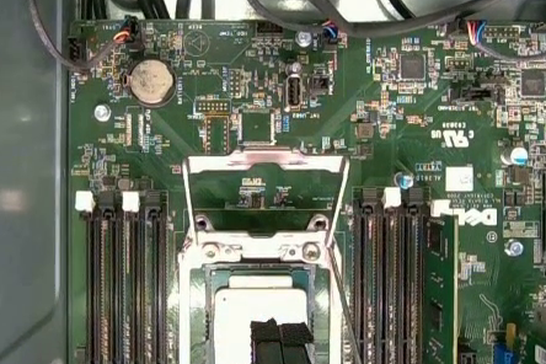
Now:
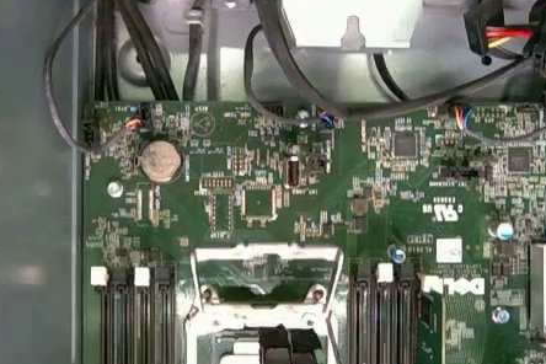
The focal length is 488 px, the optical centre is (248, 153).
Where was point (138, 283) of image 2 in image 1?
[126, 208]
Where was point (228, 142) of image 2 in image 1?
[223, 62]
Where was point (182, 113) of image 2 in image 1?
[175, 32]
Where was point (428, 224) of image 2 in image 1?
[437, 150]
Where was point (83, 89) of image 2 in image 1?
[68, 4]
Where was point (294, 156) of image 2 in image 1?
[294, 74]
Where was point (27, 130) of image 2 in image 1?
[4, 26]
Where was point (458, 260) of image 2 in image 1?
[468, 188]
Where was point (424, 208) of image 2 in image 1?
[433, 133]
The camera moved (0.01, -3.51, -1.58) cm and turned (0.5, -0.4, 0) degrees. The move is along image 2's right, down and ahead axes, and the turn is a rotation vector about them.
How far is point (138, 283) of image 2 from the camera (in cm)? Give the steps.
In image 1: (126, 208)
Lens distortion: small
Without the rotation = (126, 208) rotated by (-0.5, 0.4, 0) degrees = (129, 212)
Disparity in y = 212 - 283 = -71 px
Pixels from centre = 212 - 153 = 59 px
Depth = (focal length * move down - pixels from centre * move ahead) / disparity = (488 * (-3.51) - 59 * (-1.58)) / (-71) = (-1712.88 - (-93.22)) / (-71) = -1619.66 / (-71) = 22.8 cm
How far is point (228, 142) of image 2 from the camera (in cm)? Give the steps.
In image 1: (223, 62)
Lens distortion: small
Without the rotation = (223, 62) rotated by (-0.5, 0.4, 0) degrees = (226, 66)
Disparity in y = 66 - 142 = -76 px
Pixels from centre = 66 - 153 = -87 px
Depth = (focal length * move down - pixels from centre * move ahead) / disparity = (488 * (-3.51) - (-87) * (-1.58)) / (-76) = (-1712.88 - 137.46) / (-76) = -1850.34 / (-76) = 24.3 cm
